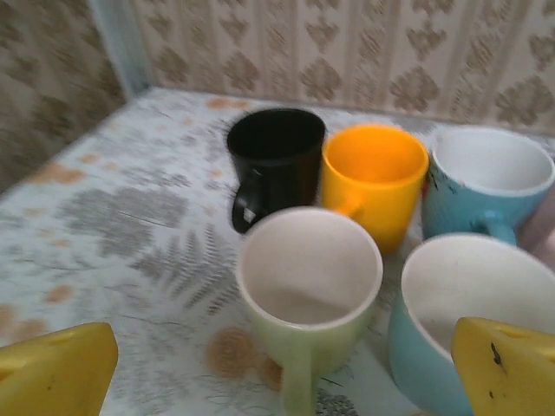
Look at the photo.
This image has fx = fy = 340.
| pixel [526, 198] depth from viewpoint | 21.8 cm |
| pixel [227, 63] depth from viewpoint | 57.5 cm |
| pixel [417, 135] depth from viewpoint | 44.9 cm |
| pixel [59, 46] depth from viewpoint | 51.2 cm |
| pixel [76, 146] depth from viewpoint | 48.6 cm |
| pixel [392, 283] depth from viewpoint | 29.3 cm |
